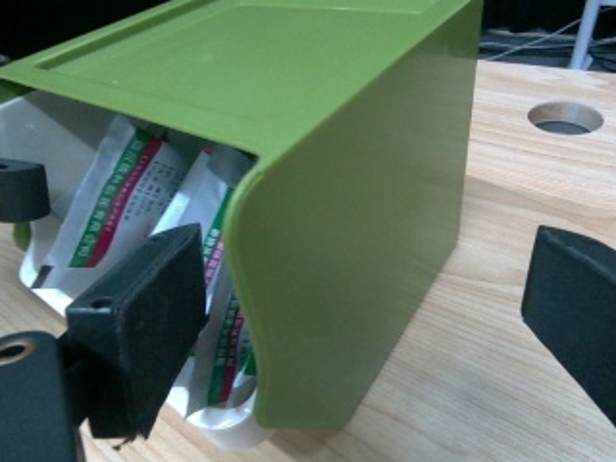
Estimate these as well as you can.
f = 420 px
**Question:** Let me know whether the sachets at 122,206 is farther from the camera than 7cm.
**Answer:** Yes.

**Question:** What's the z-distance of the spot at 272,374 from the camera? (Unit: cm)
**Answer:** 10.5cm.

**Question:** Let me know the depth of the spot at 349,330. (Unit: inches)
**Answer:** 5.4in.

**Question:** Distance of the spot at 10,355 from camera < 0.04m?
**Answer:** No.

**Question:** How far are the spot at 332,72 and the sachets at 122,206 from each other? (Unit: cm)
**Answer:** 9.8cm.

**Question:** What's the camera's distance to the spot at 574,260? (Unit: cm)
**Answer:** 8.0cm.

